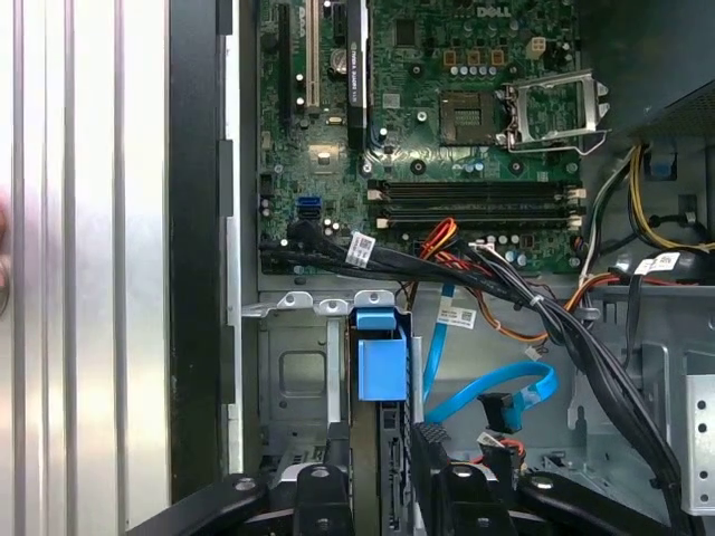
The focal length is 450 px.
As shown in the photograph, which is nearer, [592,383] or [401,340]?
[401,340]

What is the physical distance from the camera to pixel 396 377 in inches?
7.68

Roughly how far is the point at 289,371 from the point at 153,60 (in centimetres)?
27.5

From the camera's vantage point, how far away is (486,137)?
33.9 centimetres

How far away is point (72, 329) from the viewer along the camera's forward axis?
1.152 ft

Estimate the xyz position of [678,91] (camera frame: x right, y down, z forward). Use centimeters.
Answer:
(18.5, -10.4, 25.0)

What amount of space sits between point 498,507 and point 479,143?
11.55 inches

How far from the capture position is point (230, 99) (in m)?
0.18

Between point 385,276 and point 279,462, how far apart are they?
0.554 ft

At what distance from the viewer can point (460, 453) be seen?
349mm

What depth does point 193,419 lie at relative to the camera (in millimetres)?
175

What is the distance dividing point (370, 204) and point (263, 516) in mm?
263

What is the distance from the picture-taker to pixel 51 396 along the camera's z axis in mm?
350

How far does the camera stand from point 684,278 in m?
0.34

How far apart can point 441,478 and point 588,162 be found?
1.061 ft

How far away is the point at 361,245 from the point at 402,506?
0.14 meters

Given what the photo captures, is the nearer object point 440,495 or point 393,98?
point 440,495

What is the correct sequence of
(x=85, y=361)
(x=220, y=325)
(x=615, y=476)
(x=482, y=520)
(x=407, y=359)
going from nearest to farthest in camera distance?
(x=482, y=520) → (x=220, y=325) → (x=407, y=359) → (x=615, y=476) → (x=85, y=361)

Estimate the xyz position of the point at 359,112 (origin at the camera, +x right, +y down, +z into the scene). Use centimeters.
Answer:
(0.3, -9.8, 27.0)

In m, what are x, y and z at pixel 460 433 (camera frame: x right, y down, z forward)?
(0.084, 0.128, 0.351)

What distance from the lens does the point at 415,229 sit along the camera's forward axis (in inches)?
12.99

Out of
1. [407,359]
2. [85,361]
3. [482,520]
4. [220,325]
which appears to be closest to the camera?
[482,520]

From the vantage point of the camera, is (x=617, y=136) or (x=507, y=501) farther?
(x=617, y=136)
